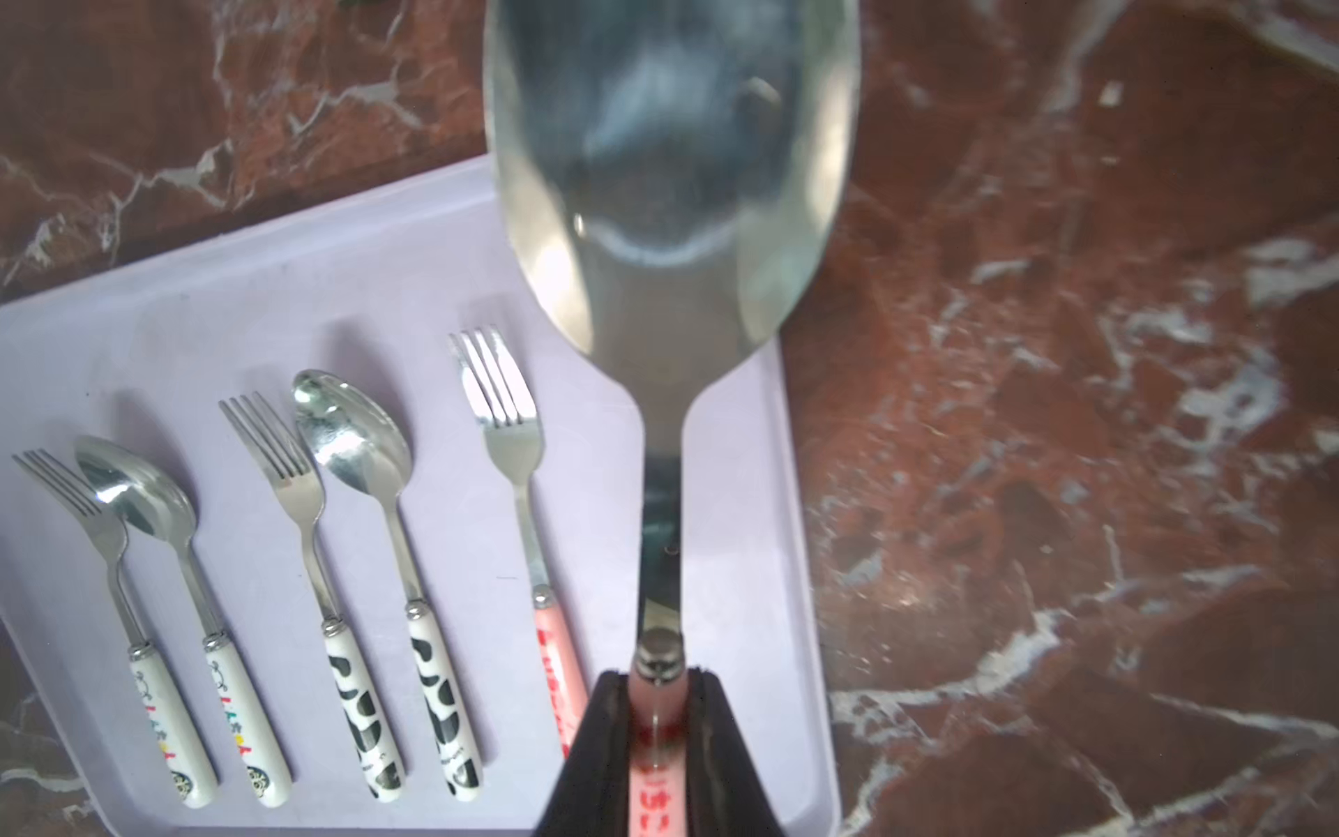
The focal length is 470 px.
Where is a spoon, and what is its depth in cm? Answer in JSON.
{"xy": [127, 480], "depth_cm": 19.9}
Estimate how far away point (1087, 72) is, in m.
0.132
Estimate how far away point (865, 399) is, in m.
0.159
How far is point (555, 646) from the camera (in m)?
0.185
